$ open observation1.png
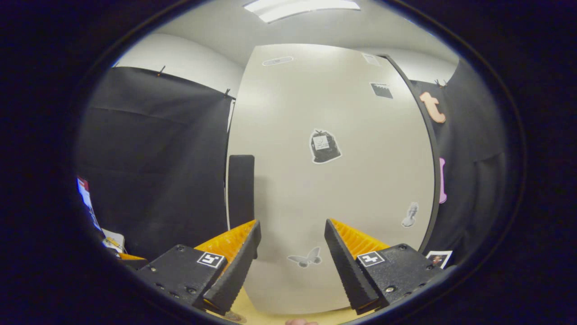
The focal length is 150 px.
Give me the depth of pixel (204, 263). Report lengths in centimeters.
5.3 centimetres
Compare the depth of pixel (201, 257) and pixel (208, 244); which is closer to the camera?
pixel (201, 257)
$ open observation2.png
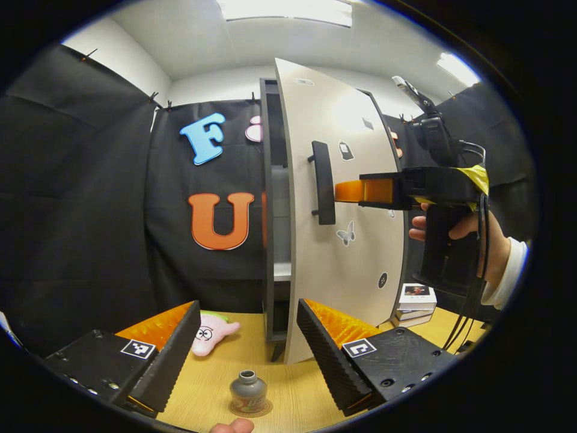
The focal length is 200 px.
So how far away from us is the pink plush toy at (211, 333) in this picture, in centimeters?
43.8 centimetres
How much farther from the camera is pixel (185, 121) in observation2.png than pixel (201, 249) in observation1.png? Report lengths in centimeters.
76.2 centimetres
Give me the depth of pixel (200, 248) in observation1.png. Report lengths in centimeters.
7.5 centimetres
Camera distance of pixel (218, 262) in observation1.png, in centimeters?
5.9 centimetres
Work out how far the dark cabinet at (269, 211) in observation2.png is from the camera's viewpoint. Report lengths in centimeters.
39.3 centimetres
